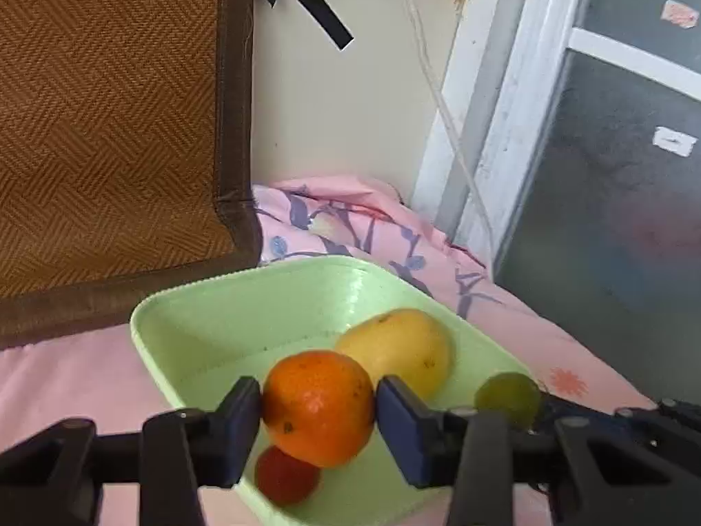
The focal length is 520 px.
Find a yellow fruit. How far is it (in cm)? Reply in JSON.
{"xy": [407, 343], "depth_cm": 25.6}
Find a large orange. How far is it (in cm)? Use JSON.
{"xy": [318, 396], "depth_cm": 14.0}
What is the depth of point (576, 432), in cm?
8.9
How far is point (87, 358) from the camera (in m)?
0.286
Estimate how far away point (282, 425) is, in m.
0.142
